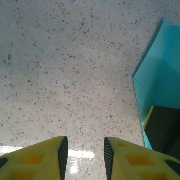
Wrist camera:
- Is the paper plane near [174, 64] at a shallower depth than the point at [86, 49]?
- no
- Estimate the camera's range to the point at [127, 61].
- I'd say 19.3 cm.
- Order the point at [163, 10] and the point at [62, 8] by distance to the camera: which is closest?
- The point at [62, 8] is the nearer one.
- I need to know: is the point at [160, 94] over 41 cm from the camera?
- no
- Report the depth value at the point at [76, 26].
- Close to 16.1 cm.
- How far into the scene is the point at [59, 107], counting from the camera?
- 16.4 cm or so.
